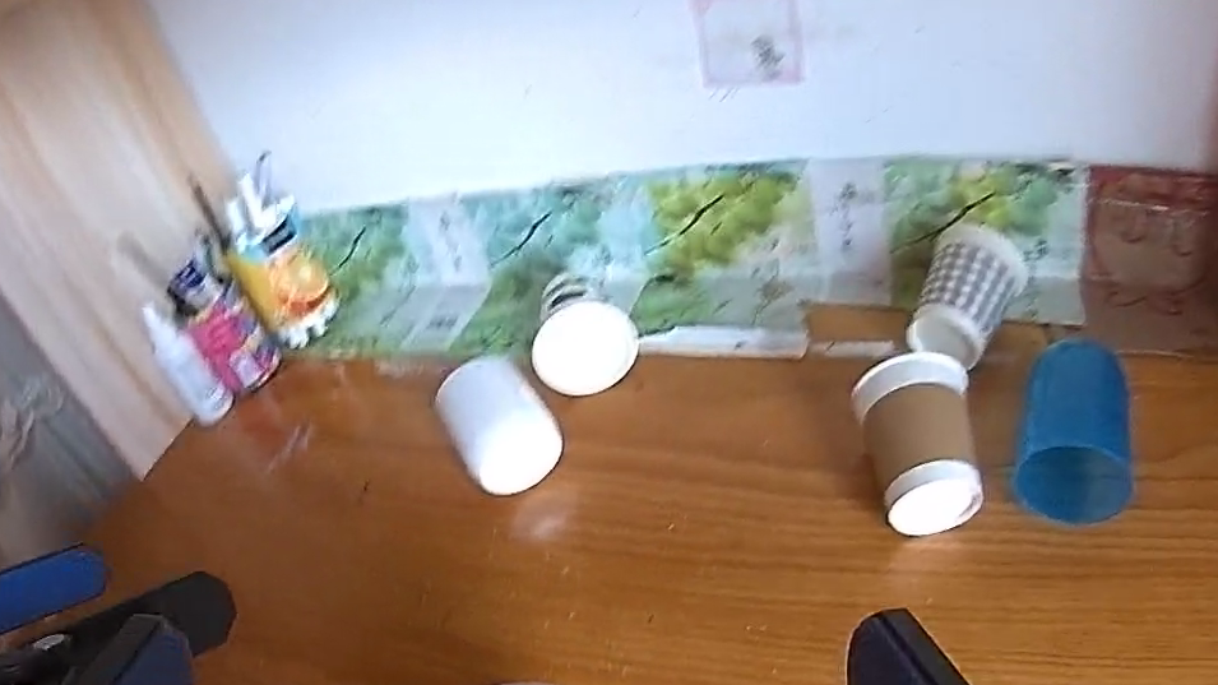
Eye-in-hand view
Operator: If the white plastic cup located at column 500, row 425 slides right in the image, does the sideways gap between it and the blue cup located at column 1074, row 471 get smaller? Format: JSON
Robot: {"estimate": "yes"}
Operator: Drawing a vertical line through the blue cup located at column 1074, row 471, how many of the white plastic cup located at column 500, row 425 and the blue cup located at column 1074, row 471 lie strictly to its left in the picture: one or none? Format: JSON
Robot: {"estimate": "one"}
